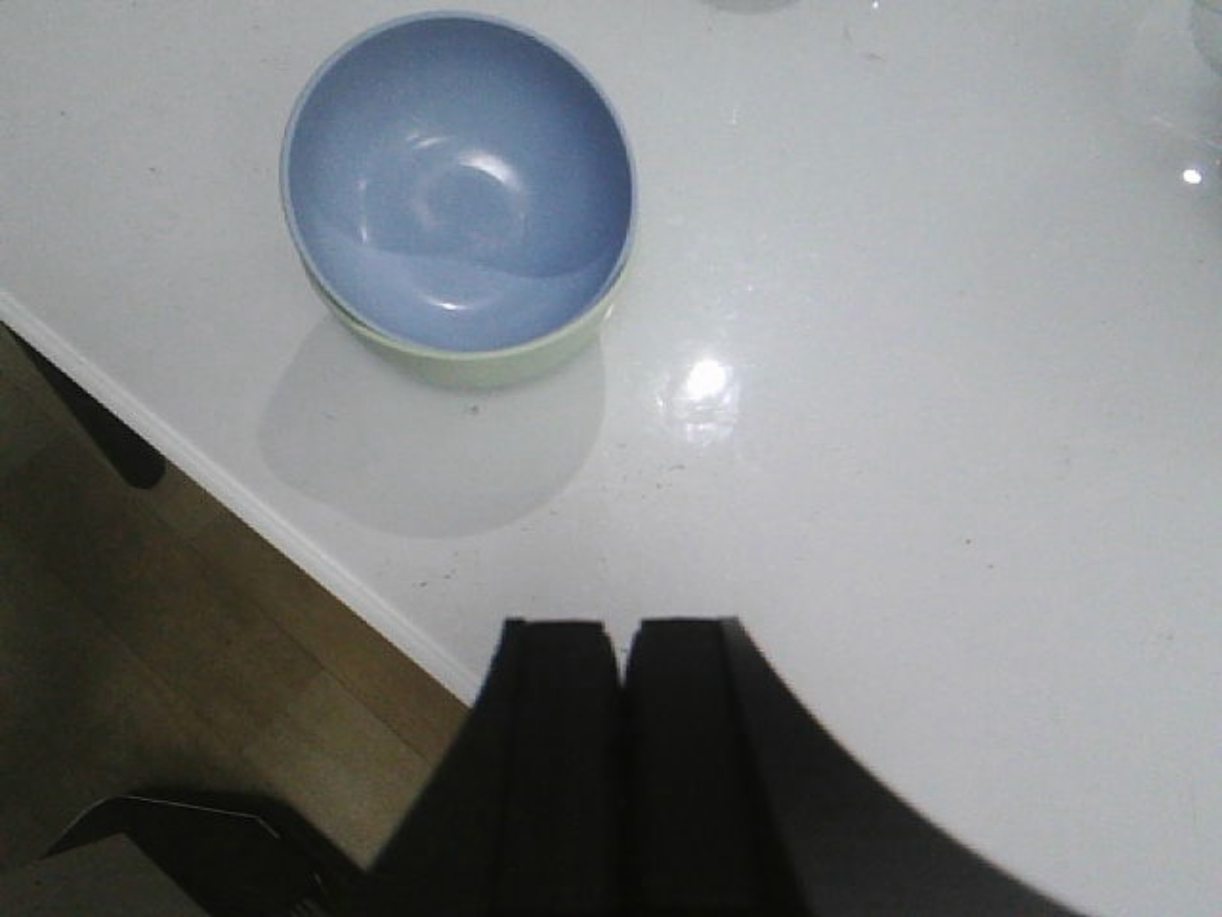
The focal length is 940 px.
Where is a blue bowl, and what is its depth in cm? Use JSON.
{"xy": [459, 165], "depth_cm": 41.5}
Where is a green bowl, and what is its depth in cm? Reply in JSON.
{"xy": [485, 356], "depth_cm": 34.7}
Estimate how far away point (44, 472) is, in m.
1.183
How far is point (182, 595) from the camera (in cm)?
111.6
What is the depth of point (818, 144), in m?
0.486
